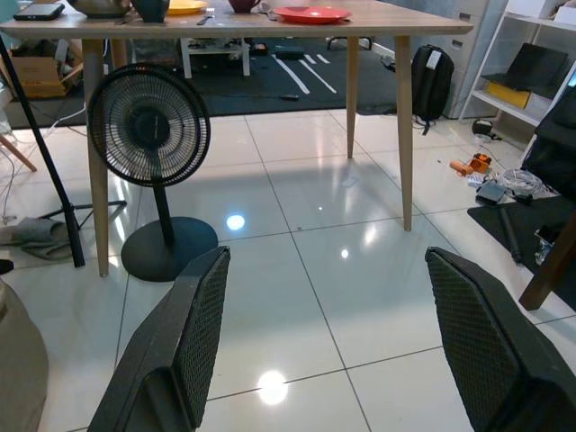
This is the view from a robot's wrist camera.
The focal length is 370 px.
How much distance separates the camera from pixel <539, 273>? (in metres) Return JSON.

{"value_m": 1.002}

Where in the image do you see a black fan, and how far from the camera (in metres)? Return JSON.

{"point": [148, 127], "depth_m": 0.927}

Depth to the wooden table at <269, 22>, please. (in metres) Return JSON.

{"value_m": 0.894}

